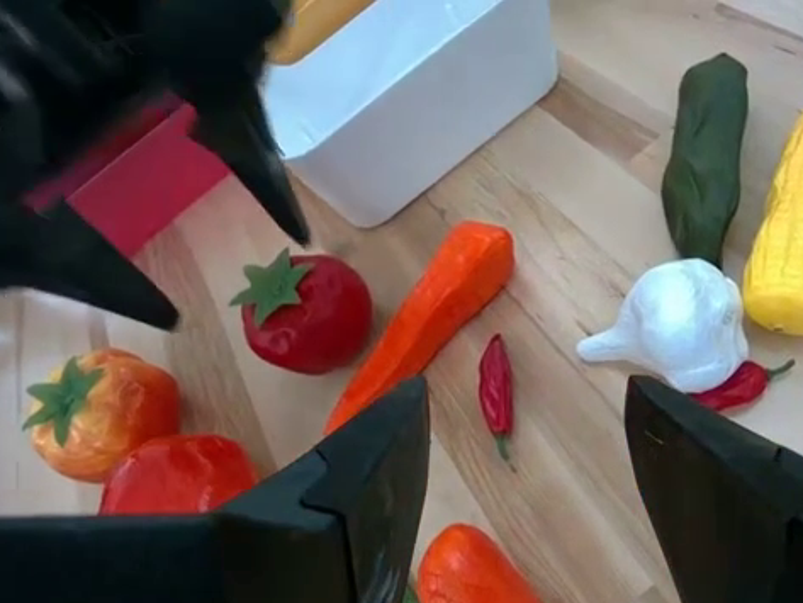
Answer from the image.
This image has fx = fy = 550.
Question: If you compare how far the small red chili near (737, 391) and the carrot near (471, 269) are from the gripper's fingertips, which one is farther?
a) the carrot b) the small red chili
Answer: a

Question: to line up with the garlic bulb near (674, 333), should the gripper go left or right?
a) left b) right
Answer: b

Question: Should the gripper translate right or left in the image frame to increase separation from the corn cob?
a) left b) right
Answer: a

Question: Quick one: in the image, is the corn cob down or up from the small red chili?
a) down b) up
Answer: b

